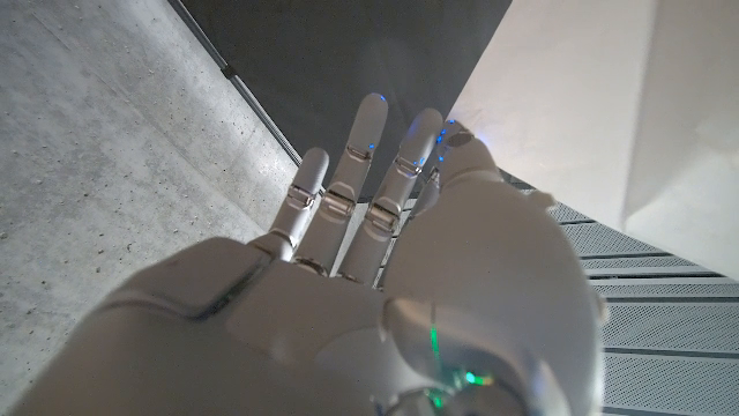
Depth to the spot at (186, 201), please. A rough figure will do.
About 61 cm

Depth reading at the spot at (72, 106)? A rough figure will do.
About 44 cm

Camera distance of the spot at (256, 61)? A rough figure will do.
About 63 cm

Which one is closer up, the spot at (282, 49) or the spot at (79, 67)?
The spot at (79, 67)

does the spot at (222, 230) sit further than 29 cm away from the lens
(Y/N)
Y

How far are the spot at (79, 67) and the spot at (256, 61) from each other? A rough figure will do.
About 31 cm

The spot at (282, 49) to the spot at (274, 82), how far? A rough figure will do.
About 9 cm

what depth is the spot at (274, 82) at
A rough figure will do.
About 67 cm

